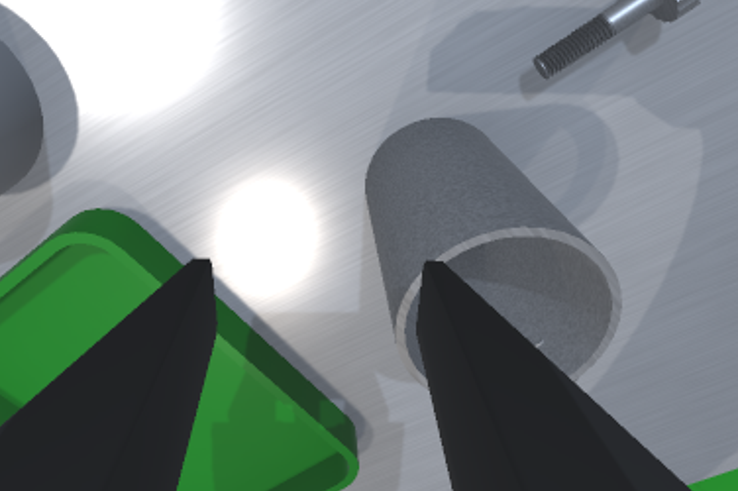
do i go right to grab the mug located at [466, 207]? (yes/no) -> Yes.
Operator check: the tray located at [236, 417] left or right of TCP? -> left
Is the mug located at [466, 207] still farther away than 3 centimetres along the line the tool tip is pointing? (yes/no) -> Yes.
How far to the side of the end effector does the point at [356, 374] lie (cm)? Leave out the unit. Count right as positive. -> 2.2
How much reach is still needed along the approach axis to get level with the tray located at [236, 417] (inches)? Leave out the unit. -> 6.2
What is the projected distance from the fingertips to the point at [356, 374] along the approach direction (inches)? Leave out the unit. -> 6.3
